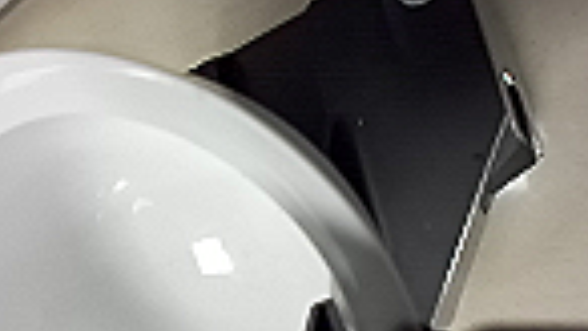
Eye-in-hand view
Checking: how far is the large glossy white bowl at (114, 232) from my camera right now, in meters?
Approximately 0.170 m.
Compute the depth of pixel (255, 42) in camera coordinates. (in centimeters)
66.5 cm from the camera.
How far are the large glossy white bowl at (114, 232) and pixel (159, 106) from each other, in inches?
Roughly 2.7 in in a straight line.
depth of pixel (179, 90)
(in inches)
Looks like 5.3 in.
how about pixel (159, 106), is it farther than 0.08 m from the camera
yes
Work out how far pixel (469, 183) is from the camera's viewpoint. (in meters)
I'd say 0.430 m.
